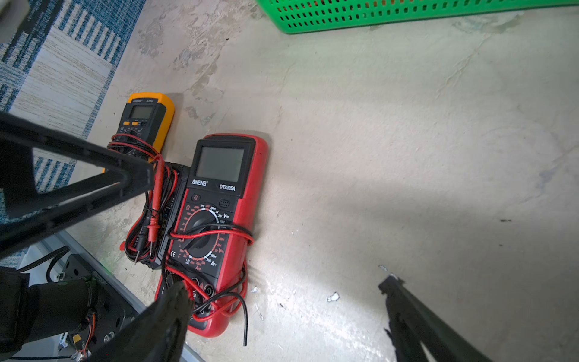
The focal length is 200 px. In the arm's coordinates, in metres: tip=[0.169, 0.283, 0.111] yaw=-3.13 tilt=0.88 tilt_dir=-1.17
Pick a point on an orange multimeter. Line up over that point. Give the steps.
Orange multimeter: pixel (147, 118)
Going straight down, the gripper lands at: (332, 277)
Gap right in the image ≈ -0.260 m
Gap up in the image ≈ 0.198 m
Image right, in the arm's axes = (cos(yaw), sin(yaw)) = (cos(-3.13), sin(-3.13)) = (-1.000, -0.012)
Image up, in the arm's axes = (-sin(yaw), cos(yaw)) = (0.012, -1.000)
Move = gap right × image right + gap up × image up = -0.260 × (-1.000, -0.012) + 0.198 × (0.012, -1.000) = (0.262, -0.195) m
Target = tip + move = (0.169, 0.283) + (0.262, -0.195) = (0.431, 0.088) m
Length of the move = √(0.262² + (-0.195)²) = 0.327 m
Lined up before the move (within 0.02 m)? 0.327 ≥ 0.02, so no
